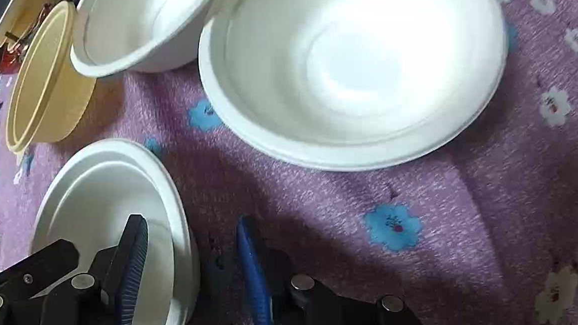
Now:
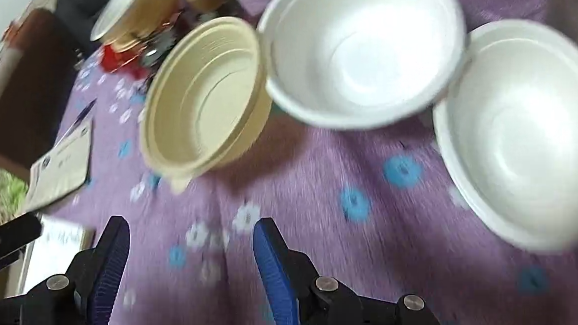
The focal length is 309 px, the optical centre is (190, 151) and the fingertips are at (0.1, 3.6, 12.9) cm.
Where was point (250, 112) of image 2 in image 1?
[55, 83]
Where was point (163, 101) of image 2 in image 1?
[25, 91]
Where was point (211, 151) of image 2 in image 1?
[29, 122]
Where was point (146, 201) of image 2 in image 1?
[22, 183]
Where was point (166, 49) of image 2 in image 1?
[30, 43]
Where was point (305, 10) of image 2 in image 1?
out of view
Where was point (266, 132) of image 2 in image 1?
[95, 100]
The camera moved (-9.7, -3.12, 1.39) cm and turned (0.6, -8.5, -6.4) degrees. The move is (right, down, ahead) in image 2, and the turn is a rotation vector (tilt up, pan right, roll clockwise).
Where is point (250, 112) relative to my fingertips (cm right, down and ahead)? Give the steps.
Match in image 1: (55, 83)
Lens distortion: too large to triangulate
Depth by eye ≈ 19.7 cm
Right of the camera = (x - centre x) · depth / focal length = (250 - 190) · 19.7 / 309 = 3.8 cm
Down from the camera = (y - centre y) · depth / focal length = (112 - 151) · 19.7 / 309 = -2.5 cm
Offset = (right, down, depth) - fingertips = (3.8, -2.5, 19.7) - (0.1, 3.6, 12.9) = (3.7, -6.1, 6.8) cm
Between the fingers? no
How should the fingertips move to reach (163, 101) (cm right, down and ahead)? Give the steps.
Match in image 1: (25, 91)
Lens distortion: too large to triangulate
Depth by eye ≈ 30.8 cm
Right of the camera = (x - centre x) · depth / focal length = (163 - 190) · 30.8 / 309 = -2.7 cm
Down from the camera = (y - centre y) · depth / focal length = (101 - 151) · 30.8 / 309 = -5.0 cm
Offset = (right, down, depth) - fingertips = (-2.7, -5.0, 30.8) - (0.1, 3.6, 12.9) = (-2.8, -8.6, 17.9) cm
Between the fingers? no
